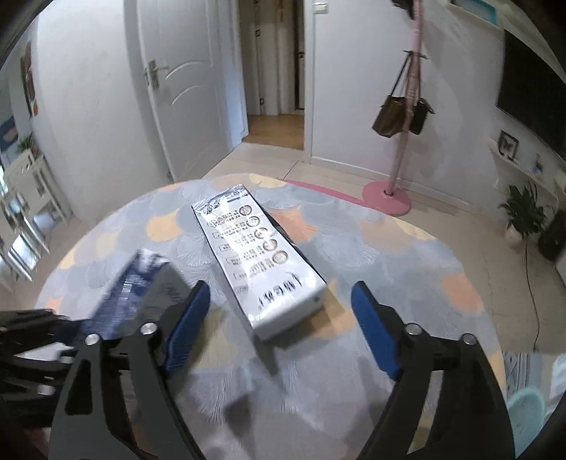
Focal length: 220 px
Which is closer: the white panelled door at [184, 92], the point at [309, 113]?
the white panelled door at [184, 92]

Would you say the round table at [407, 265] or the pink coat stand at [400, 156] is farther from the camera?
the pink coat stand

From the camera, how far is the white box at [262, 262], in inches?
approx. 5.8 inches

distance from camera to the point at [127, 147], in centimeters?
approx. 105.7 centimeters

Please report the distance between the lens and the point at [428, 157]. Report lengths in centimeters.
approx. 125.7 centimeters

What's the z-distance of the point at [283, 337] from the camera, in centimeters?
approx. 14.5 centimeters

